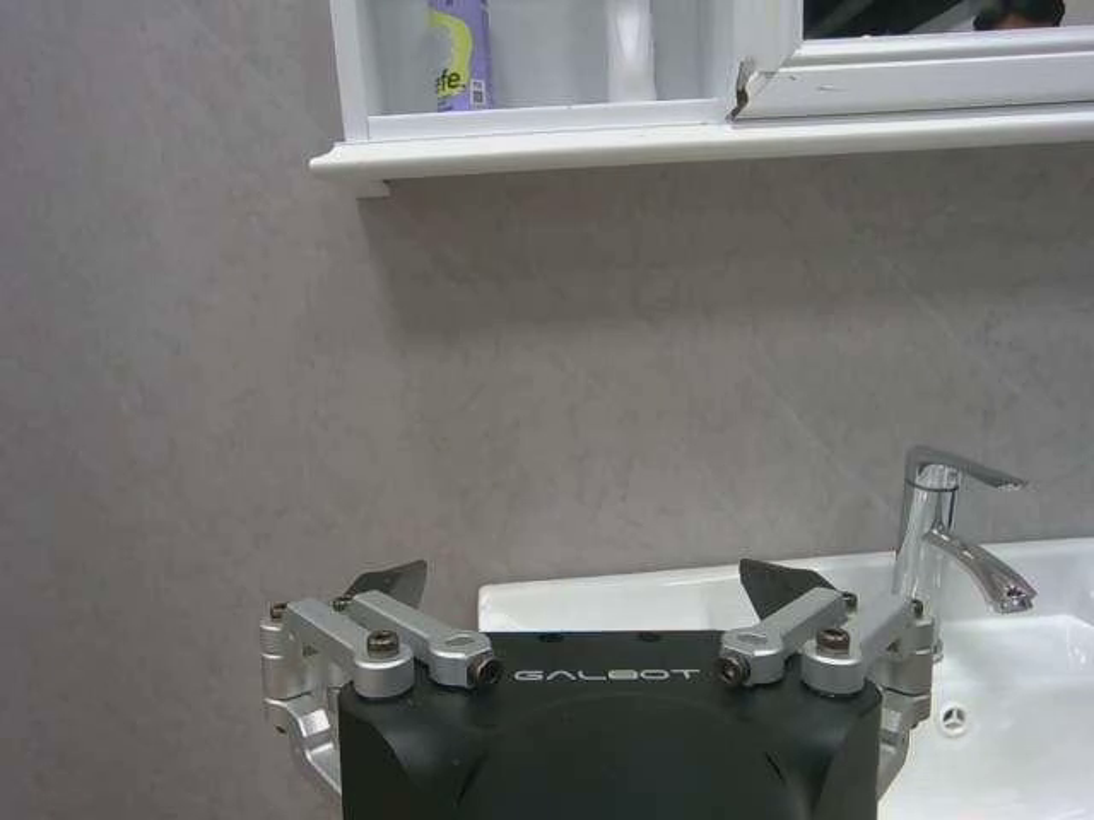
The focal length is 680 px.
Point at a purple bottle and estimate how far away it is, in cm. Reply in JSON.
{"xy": [465, 84], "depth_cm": 49.6}
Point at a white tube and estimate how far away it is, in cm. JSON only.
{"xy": [628, 77], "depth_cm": 49.8}
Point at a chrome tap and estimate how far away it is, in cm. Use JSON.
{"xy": [932, 474], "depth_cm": 55.4}
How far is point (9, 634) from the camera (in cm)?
64.8
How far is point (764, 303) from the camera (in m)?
0.61
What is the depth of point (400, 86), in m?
0.56
